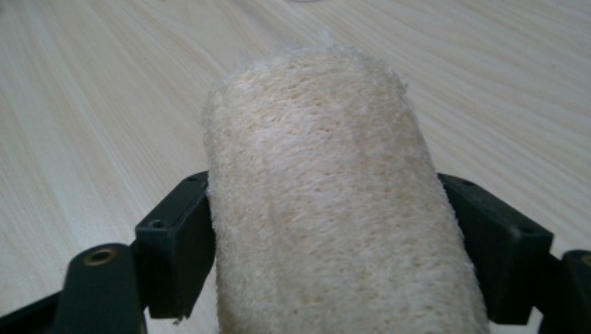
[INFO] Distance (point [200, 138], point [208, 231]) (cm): 10.7
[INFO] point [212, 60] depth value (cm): 21.0
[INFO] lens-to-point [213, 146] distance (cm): 7.8
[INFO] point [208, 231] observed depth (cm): 8.4
